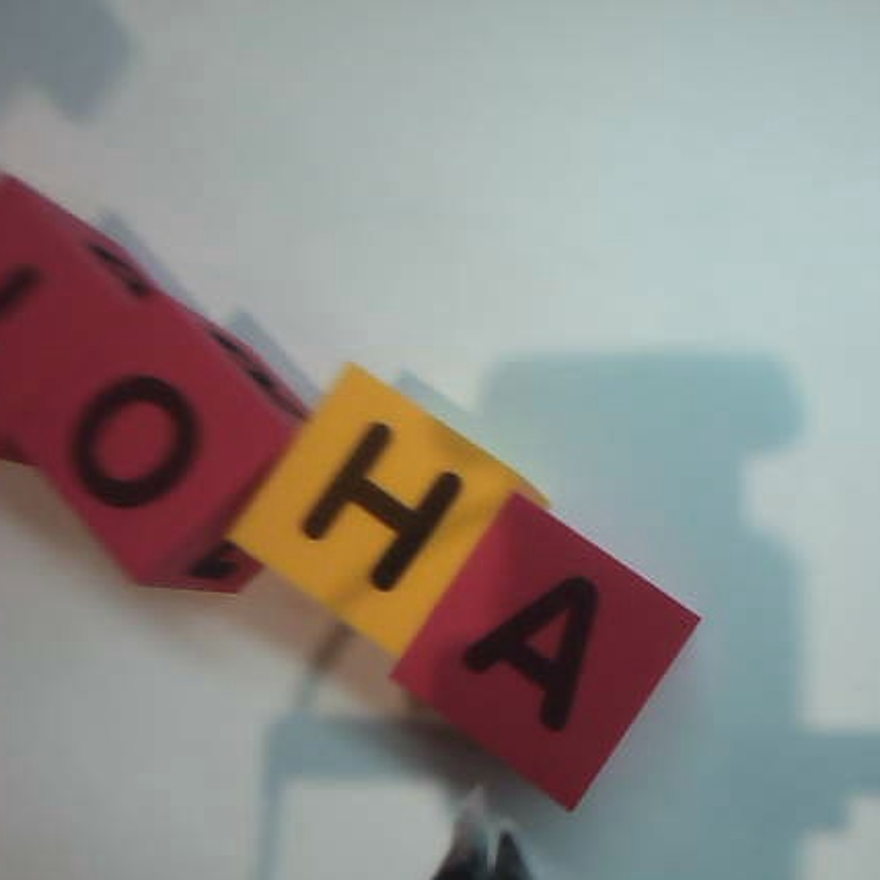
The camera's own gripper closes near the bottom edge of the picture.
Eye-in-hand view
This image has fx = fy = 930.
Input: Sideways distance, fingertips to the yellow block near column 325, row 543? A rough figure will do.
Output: The arm's lateral step to align the jaws with the yellow block near column 325, row 543 is 5 cm left.
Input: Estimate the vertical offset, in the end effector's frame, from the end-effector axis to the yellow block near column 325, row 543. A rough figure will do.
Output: In the tool frame, the vertical correction needed to align with the yellow block near column 325, row 543 is 4 cm down.
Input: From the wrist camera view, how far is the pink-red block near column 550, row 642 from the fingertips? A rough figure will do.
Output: The distance from the fingertips to the pink-red block near column 550, row 642 is 11 cm.
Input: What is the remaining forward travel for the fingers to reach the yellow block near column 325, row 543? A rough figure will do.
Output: Moving straight along its axis, the tool tip reaches the level of the yellow block near column 325, row 543 after 11 cm.
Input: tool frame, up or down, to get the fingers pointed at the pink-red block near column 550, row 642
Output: In the end effector's frame, the vertical direction toward the pink-red block near column 550, row 642 is down.
